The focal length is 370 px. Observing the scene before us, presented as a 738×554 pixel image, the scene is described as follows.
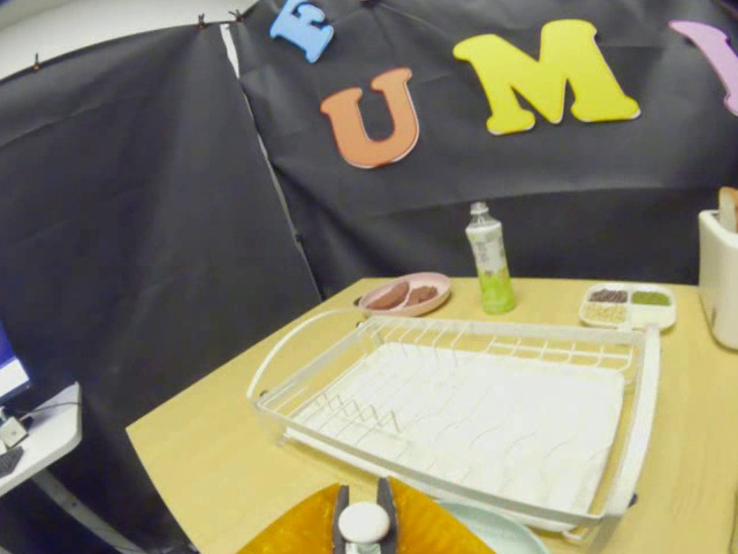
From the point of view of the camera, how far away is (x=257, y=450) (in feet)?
1.376

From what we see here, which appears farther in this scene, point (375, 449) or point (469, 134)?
point (469, 134)

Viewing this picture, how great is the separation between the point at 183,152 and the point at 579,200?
97.3cm

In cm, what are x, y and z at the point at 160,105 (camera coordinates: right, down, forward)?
(-57.6, -59.8, 82.0)

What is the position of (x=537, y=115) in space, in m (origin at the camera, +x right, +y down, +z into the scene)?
(0.325, -0.386, 0.616)

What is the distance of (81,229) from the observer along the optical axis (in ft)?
2.356

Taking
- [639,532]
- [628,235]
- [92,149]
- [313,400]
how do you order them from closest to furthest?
[639,532] < [313,400] < [628,235] < [92,149]

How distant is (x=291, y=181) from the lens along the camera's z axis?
3.547 feet

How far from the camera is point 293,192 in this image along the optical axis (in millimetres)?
1092

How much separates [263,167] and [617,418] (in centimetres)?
108.5

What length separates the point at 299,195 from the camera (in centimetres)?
108.1

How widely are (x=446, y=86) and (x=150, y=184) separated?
76.8 cm

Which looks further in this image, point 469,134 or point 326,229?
point 326,229

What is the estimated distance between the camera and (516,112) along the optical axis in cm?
64.0

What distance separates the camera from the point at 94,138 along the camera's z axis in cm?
71.4

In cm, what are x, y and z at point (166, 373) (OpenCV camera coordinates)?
(-55.0, 27.6, 86.0)

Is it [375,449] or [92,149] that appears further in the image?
[92,149]

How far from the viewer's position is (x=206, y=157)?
930 millimetres

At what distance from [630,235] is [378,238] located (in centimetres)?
61.2

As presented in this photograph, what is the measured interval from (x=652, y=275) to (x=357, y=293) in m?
0.689

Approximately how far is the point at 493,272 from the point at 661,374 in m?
0.330

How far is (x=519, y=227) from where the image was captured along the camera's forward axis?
0.731 metres

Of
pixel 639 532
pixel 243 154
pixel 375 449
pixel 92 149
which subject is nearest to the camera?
pixel 639 532
